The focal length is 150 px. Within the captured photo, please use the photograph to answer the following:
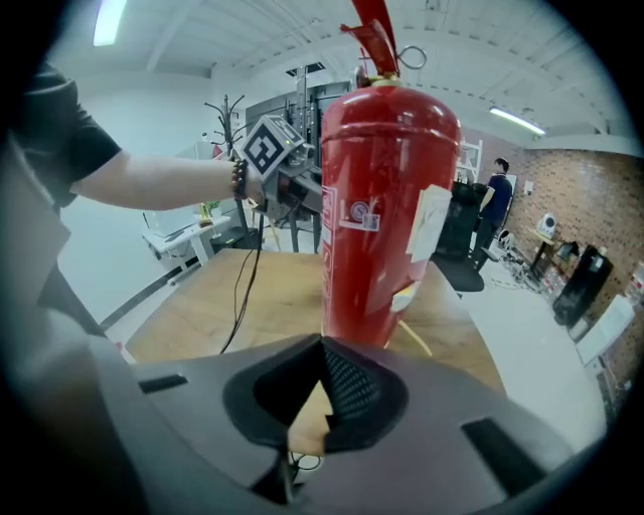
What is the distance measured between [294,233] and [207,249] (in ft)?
3.46

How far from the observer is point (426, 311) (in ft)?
1.18

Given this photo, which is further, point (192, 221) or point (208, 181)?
point (192, 221)

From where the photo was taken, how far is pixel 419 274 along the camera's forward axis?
0.13m

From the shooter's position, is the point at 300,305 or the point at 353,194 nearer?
the point at 353,194

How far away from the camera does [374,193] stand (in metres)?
0.09

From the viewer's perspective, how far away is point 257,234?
166.1 cm

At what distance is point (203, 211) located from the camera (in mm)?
1109

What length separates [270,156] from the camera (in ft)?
0.58

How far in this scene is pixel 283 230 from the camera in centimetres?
275.5

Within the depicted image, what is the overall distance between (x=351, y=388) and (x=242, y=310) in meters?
0.41

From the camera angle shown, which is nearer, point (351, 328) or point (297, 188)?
point (351, 328)

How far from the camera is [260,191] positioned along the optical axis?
239 mm

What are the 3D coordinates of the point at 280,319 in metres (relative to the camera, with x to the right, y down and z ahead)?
(-0.102, 0.163, 0.365)

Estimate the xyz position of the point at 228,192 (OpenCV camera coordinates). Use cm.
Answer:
(-16.6, -11.5, 24.0)

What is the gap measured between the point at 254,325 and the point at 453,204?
164.5 centimetres

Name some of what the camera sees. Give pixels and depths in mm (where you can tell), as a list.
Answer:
- cable (248,288)
- wooden table (200,312): 367 mm
- red fire extinguisher (388,200): 93 mm

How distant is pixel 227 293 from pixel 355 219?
1.604 feet
